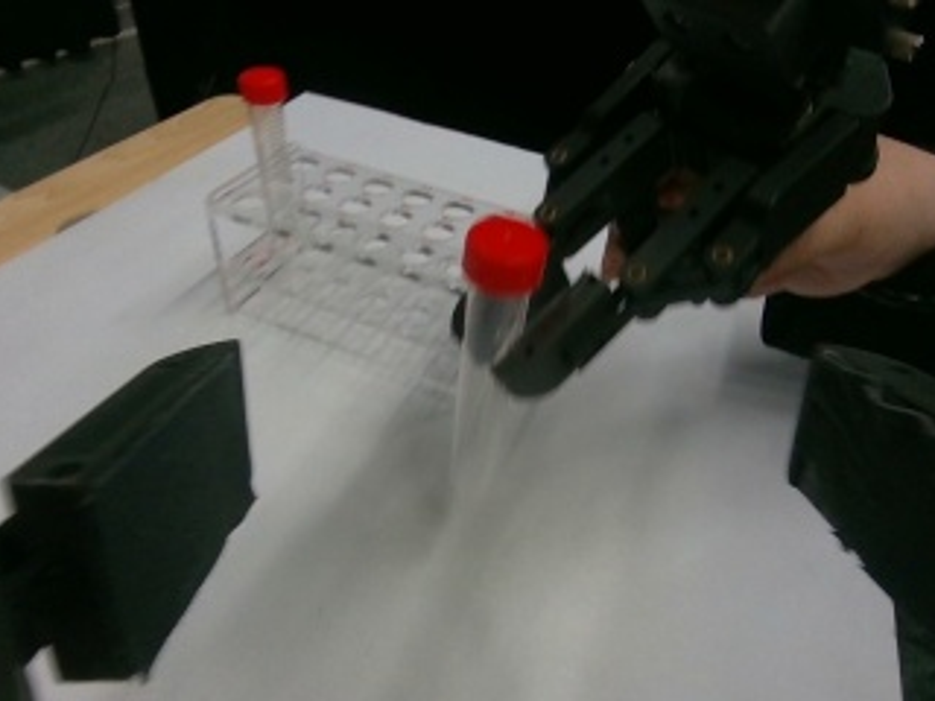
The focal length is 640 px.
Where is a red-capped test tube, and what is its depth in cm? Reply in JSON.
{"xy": [261, 80], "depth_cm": 30.1}
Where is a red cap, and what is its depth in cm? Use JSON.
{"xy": [506, 240], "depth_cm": 15.9}
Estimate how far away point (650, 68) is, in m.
0.203
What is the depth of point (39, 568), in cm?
6.6
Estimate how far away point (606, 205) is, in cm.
20.5
